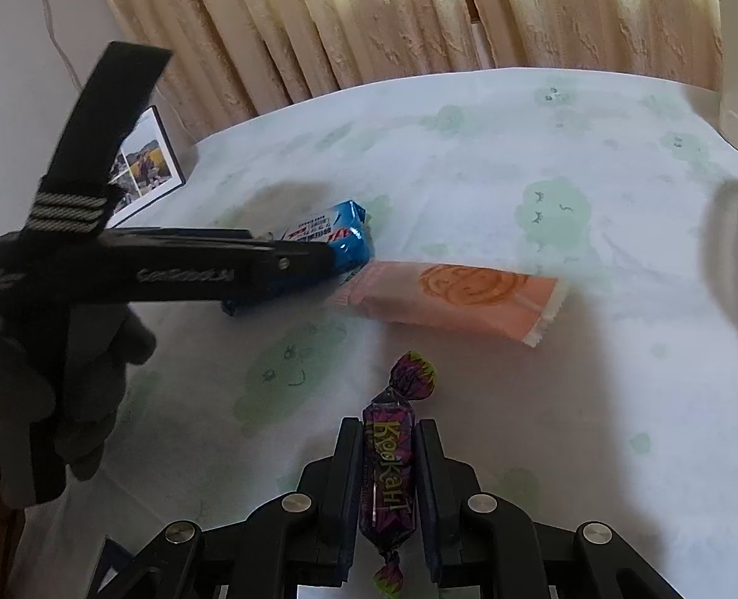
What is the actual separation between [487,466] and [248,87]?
113.8cm

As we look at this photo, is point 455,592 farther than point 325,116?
No

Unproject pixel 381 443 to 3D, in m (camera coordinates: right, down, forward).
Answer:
(0.003, 0.043, 0.107)

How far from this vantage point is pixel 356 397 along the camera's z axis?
152mm

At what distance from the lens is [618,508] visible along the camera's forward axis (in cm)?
8.6

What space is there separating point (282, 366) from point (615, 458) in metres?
0.15

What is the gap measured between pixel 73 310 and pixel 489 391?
0.16m

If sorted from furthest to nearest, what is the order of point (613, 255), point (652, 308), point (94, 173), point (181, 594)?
1. point (613, 255)
2. point (652, 308)
3. point (94, 173)
4. point (181, 594)

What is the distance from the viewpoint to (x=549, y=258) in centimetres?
17.2

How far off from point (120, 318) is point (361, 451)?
0.360 feet

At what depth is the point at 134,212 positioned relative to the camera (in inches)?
20.88

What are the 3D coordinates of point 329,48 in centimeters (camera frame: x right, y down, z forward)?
(-9.8, -59.3, 75.4)

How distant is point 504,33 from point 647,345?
81.5cm

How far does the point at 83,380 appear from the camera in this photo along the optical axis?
123mm

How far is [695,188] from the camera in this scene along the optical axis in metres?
0.17

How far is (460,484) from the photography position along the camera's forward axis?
0.08 metres

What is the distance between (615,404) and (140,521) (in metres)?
0.21

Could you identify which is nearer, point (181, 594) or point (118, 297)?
point (181, 594)

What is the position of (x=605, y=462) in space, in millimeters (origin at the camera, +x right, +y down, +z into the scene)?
(77, 52, 98)

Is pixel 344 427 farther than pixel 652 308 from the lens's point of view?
No

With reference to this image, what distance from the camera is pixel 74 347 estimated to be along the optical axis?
11.1cm

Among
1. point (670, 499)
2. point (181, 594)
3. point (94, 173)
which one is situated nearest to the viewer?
point (181, 594)

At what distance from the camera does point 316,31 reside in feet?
2.44
